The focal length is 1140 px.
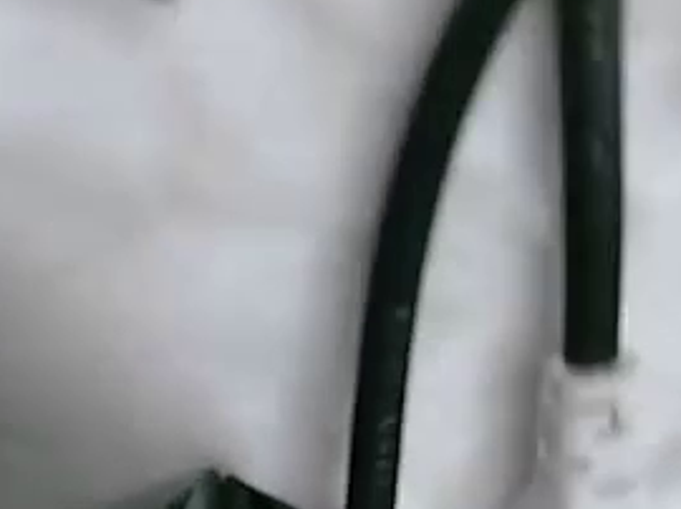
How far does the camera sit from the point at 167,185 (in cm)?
9.6

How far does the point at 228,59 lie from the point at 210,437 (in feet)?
0.135

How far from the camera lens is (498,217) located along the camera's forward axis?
0.103 m

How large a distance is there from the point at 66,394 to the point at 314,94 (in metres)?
0.038

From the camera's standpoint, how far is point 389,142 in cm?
9.7

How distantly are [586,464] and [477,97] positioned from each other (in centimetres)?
4.6

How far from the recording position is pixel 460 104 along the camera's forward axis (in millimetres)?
94

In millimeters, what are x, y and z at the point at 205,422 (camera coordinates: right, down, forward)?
(-13, 17, 112)

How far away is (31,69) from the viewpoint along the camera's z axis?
8.9 cm

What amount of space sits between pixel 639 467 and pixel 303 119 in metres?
0.057

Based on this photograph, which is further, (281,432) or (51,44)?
(281,432)

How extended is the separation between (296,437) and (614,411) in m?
0.032

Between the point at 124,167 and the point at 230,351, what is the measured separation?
0.022 m

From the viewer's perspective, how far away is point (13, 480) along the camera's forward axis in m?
0.113

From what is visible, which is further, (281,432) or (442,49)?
(281,432)

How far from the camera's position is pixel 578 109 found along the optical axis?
0.096m

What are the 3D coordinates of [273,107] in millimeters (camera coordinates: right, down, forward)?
(-5, -12, 94)

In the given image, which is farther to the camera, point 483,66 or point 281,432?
point 281,432

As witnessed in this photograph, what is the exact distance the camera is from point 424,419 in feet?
0.381

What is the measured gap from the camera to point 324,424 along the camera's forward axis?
0.114 m

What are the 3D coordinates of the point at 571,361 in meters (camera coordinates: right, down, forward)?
(0.022, 0.010, 0.111)
